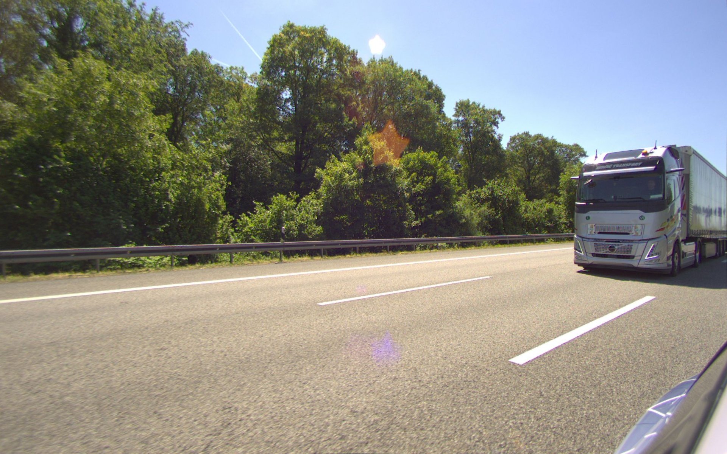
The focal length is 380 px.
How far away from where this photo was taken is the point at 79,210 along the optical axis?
13.0m

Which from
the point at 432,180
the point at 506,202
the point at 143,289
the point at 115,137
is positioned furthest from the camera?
the point at 506,202

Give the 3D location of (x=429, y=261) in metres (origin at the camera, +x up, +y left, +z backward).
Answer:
(-1.42, -2.68, -14.18)

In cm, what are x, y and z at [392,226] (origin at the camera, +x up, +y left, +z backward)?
(-24, -215, -2377)

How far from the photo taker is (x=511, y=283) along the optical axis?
30.0 ft

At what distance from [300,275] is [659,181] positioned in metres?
11.0

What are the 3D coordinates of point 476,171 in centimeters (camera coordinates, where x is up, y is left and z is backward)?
(876, -2112, -6763)

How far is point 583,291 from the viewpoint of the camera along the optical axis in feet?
26.9

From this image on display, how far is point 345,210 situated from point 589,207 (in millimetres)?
13071

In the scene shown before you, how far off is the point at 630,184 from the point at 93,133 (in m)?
19.4

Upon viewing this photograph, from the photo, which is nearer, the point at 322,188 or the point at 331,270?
the point at 331,270

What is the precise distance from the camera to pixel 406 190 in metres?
23.8

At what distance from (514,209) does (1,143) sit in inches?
1298

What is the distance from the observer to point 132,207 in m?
14.4

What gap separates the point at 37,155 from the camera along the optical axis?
13234 millimetres

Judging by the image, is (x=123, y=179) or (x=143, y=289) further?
(x=123, y=179)

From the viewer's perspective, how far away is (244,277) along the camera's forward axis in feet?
32.7

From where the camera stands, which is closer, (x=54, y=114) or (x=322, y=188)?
(x=54, y=114)

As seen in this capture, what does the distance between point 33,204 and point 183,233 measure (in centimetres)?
487

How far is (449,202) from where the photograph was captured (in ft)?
92.4

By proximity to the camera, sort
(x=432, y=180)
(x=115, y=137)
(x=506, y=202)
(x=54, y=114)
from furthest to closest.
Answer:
1. (x=506, y=202)
2. (x=432, y=180)
3. (x=115, y=137)
4. (x=54, y=114)

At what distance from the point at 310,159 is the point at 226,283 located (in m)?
30.6

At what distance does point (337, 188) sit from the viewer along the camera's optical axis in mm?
22230
